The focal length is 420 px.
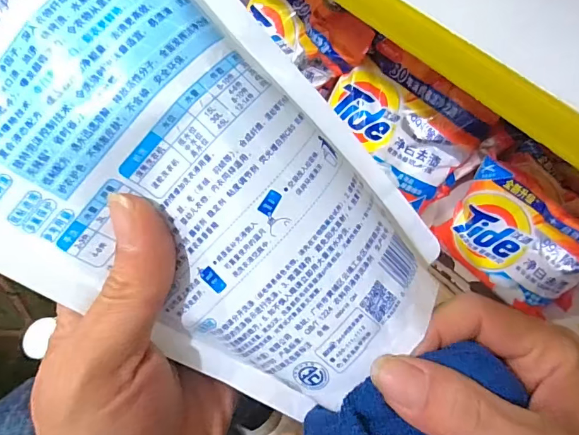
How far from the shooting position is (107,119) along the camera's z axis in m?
0.144

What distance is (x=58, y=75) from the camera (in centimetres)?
14.1

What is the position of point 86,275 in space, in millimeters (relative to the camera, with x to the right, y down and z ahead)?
(-71, 20, 166)

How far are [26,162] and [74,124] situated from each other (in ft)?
0.064

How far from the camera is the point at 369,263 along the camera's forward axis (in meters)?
0.161

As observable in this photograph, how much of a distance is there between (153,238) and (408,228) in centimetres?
10.8

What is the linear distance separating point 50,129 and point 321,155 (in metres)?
0.089

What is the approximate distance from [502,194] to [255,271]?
1.521ft

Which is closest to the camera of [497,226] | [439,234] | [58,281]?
[58,281]

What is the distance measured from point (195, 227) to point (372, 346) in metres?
0.081

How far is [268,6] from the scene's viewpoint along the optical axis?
68.0 centimetres

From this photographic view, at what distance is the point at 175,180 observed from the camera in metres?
0.154

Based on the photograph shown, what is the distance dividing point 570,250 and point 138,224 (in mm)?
522

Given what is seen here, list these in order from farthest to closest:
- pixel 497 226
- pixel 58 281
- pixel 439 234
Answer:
1. pixel 439 234
2. pixel 497 226
3. pixel 58 281

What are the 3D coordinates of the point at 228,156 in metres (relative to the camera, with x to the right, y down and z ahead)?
(-0.020, -0.022, 0.147)

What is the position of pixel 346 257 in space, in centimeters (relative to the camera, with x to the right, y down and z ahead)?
(2.2, 1.5, 15.8)

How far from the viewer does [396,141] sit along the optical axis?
1.959ft

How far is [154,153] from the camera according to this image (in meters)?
0.151

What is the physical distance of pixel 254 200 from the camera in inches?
5.91

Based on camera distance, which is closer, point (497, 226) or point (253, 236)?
point (253, 236)

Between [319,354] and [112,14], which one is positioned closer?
[112,14]

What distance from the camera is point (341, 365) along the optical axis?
0.538ft

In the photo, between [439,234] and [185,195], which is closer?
[185,195]
